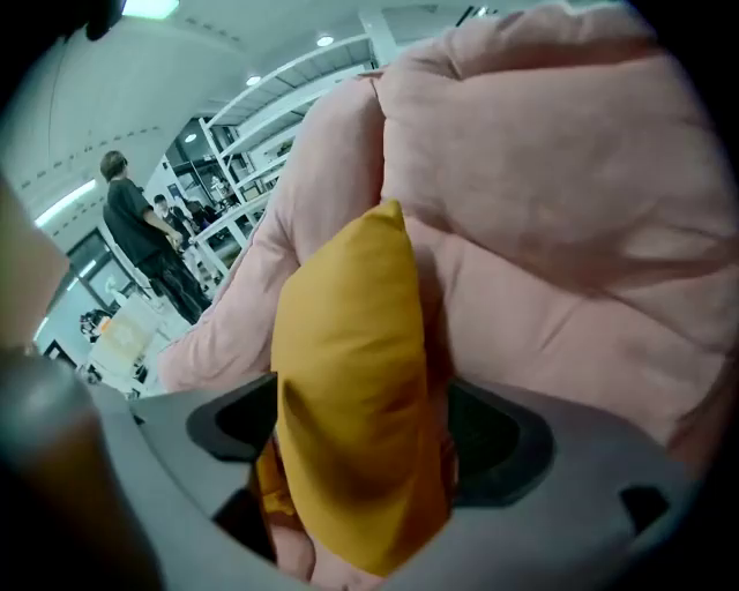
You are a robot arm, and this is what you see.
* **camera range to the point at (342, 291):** 10.2 centimeters
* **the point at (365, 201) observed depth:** 19.3 centimeters
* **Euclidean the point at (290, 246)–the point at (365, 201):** 12.8 centimeters
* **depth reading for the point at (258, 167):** 171.8 centimeters
